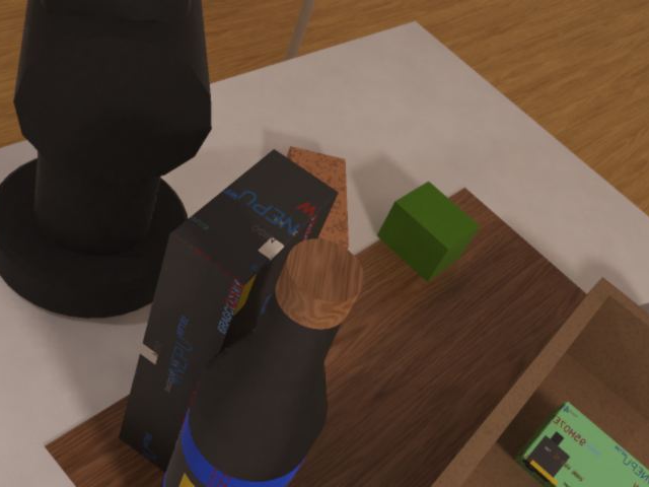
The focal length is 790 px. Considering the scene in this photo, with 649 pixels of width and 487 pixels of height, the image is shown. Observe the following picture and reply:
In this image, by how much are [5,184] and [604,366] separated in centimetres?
45.7

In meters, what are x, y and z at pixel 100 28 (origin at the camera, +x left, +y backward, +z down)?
(0.105, -0.376, -0.101)

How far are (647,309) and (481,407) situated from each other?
0.160 metres

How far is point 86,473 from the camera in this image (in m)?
0.454

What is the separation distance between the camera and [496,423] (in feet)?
1.539

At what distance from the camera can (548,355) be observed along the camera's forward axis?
51.9cm

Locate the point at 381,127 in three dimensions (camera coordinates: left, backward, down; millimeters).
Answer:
(-55, -757, -111)

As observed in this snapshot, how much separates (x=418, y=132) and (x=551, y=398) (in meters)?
0.298

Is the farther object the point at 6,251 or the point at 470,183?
the point at 470,183

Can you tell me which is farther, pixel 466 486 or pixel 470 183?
pixel 470 183

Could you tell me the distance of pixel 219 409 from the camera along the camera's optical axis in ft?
1.106

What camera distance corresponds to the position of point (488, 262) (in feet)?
2.215

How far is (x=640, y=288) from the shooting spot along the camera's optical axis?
718 millimetres

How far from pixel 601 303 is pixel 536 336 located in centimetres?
7.8

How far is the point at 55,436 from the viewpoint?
1.523 ft

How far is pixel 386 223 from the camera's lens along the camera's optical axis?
64.0 cm

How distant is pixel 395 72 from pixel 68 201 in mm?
444

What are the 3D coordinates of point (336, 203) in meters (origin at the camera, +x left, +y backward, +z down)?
(-0.009, -0.625, -0.032)

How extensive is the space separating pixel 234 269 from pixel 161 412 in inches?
5.17

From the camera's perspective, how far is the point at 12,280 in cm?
50.8
